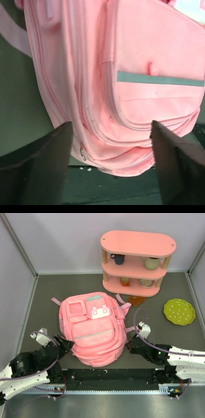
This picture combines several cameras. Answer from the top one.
Prompt: The bag seen at x=146, y=71 is how far from point x=171, y=11 (millimetres)? No need to be exact. Just the number.
Response: 93

Prompt: I need to know which is nearer the camera, point x=100, y=94 or point x=43, y=124.
Response: point x=100, y=94

Prompt: If I'm looking through this camera, how far away is the bag seen at x=146, y=71 (millimetres)? No need to be exact. Just the number.
Response: 219

Prompt: Estimate how far from the lens point x=148, y=166 is. Use millimetres. No need to be exact. Just the number.
Response: 317

Prompt: please estimate depth for point x=171, y=11
Use millimetres. No need to be exact. Just the number.
Response: 240

Prompt: For this image, determine the depth of point x=21, y=105. Use millimetres. No need to be exact. Just the number.
Response: 248

Prompt: In this picture, how far from the camera is point x=156, y=58 (millimetres)? No need to be exact. Just the number.
Response: 229

Prompt: Is point x=95, y=60 less than 100mm away from where the picture was taken?
Response: No

